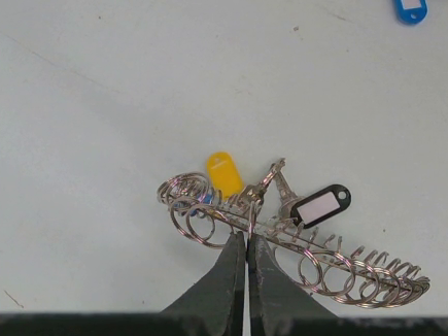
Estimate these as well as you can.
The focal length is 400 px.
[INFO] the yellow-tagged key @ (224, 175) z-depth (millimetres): 313
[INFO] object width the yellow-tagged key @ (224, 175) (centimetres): 2.1
